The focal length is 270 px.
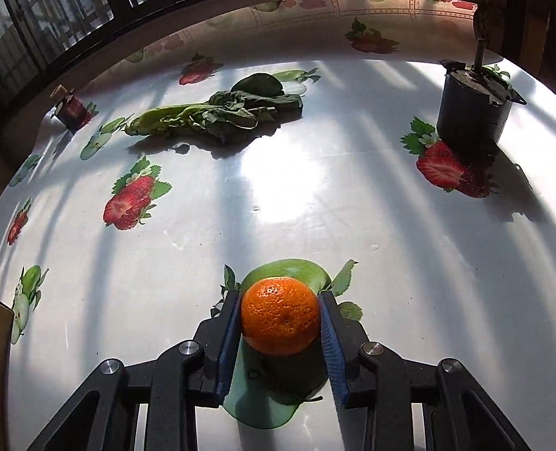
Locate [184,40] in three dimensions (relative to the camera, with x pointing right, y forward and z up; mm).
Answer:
(-157, 352, 313)

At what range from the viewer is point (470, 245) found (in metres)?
0.13

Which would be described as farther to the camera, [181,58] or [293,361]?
[181,58]

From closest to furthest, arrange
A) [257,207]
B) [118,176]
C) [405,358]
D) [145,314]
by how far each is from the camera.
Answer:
[405,358], [145,314], [257,207], [118,176]

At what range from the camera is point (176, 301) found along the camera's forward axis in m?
0.14

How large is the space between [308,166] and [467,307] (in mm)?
138

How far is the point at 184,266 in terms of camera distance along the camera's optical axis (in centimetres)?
15.7

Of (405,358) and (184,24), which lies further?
(184,24)

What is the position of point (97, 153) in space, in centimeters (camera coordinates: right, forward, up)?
(-23.5, 28.3, 9.5)

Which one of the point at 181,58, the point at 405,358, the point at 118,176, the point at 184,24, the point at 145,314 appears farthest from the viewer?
the point at 184,24

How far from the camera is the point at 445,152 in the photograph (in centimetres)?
17.0

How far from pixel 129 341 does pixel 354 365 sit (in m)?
0.13

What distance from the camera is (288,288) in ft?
0.36

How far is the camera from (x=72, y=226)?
0.21 m

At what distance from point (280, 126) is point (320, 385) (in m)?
0.20

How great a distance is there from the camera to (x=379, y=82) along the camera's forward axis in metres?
0.24

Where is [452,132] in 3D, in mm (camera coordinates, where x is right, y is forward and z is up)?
(133, 164, 72)

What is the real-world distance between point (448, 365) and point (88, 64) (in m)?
1.43

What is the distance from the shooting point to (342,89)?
0.792ft

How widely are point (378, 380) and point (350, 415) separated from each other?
5.2 centimetres

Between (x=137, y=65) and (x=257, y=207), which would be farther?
(x=137, y=65)

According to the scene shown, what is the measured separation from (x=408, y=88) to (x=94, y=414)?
12.81 inches

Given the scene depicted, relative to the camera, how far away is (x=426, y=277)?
4.88 inches
